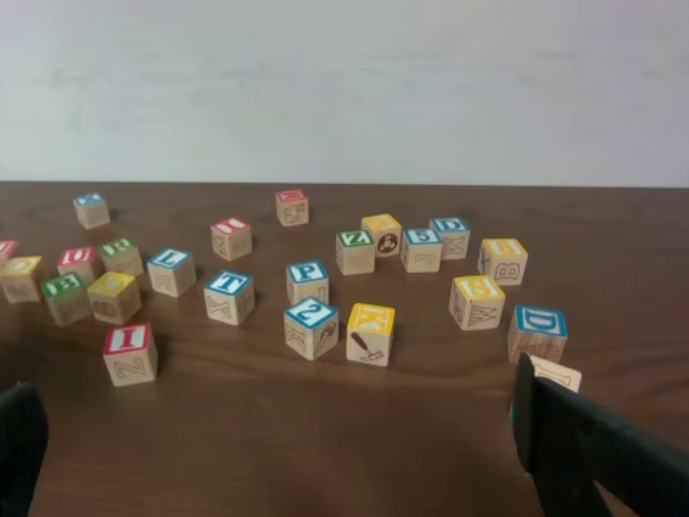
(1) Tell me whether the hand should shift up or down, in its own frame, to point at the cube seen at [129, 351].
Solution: Down.
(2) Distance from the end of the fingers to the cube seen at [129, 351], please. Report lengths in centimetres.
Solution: Approximately 24.5 cm.
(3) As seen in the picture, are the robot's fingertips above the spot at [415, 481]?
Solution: Yes.
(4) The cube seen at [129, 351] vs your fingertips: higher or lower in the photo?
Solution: Higher.
